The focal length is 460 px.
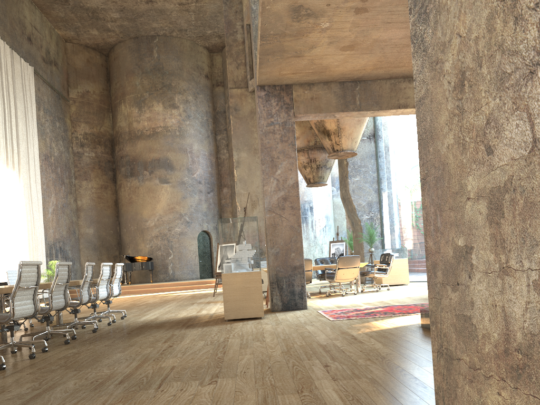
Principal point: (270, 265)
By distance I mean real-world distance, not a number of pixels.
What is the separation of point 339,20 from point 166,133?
1649cm

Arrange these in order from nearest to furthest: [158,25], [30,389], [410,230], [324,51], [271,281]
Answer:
[30,389]
[324,51]
[271,281]
[158,25]
[410,230]

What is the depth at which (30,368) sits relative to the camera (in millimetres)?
4307

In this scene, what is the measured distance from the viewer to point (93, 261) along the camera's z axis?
21466 millimetres

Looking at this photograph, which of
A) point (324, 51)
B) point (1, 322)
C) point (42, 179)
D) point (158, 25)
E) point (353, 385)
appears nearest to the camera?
point (353, 385)

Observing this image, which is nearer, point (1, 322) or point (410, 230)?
point (1, 322)

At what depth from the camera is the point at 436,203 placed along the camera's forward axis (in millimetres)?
1212

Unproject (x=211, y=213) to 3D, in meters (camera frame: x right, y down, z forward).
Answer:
(-2.80, -2.46, 22.25)

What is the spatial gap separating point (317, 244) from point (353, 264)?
11.7 meters

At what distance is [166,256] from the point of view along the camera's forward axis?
69.2 ft

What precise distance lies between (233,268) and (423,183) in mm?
27234

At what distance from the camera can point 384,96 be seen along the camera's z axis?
7972 millimetres

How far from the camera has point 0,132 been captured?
14.5 metres

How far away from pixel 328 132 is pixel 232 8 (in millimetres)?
6034

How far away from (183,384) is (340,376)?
112 cm

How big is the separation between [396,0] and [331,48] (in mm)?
1289

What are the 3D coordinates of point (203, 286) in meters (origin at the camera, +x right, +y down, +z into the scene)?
(-2.69, 0.84, 18.69)

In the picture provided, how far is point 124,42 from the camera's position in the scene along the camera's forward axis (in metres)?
21.4

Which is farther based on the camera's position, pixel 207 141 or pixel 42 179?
pixel 207 141

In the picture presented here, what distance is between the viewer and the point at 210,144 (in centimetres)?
2249

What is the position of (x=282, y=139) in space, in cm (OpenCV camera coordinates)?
(21, -214, 789)

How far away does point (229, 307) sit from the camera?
6.93m

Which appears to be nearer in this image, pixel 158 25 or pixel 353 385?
pixel 353 385
